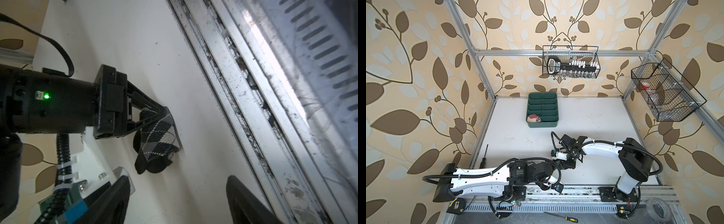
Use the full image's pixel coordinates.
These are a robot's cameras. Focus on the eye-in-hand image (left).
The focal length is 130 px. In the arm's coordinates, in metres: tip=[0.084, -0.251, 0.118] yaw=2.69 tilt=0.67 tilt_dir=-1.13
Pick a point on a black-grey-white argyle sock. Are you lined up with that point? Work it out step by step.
Black-grey-white argyle sock: at (158, 140)
Where the gripper would land if lowered straight down: (216, 143)
Error right in the picture ≈ -0.070 m
Error up in the picture ≈ 0.007 m
Picture right, in the arm's axes = (cos(yaw), sin(yaw)) = (cos(2.69), sin(2.69)) = (-0.900, 0.436)
Picture up, in the arm's axes = (-sin(yaw), cos(yaw)) = (-0.436, -0.900)
Move = error right * picture right + error up * picture up = -0.070 * (-0.900, 0.436) + 0.007 * (-0.436, -0.900) = (0.060, -0.037) m
Goal = tip + move = (0.084, -0.251) + (0.060, -0.037) = (0.144, -0.288) m
Distance to move = sqrt(0.060^2 + (-0.037)^2) = 0.070 m
Lined up (within 0.02 m)? 0.070 >= 0.02, so no
